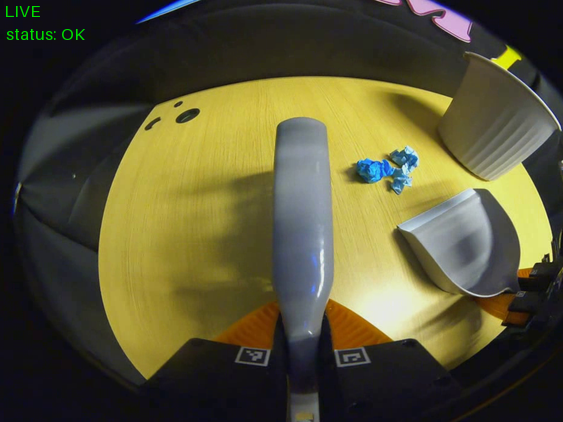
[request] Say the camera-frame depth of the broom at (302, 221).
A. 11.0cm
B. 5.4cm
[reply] A.
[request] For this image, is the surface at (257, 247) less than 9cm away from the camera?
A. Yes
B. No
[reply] B.
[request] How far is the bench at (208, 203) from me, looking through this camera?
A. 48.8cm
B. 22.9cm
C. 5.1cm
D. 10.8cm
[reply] B.
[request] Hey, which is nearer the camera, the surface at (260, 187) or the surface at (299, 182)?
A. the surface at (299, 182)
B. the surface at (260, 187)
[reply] A.
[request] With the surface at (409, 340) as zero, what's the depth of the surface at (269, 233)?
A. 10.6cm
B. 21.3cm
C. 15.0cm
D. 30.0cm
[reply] C.
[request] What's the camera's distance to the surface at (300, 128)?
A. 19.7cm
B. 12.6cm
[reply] B.
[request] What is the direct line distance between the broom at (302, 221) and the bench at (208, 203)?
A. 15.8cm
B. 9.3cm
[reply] A.
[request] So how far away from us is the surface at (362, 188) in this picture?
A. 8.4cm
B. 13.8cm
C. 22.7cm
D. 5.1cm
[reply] C.
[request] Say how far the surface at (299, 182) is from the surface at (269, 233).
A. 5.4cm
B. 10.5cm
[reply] B.
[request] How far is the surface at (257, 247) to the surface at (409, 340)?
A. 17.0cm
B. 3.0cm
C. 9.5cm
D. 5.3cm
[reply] A.
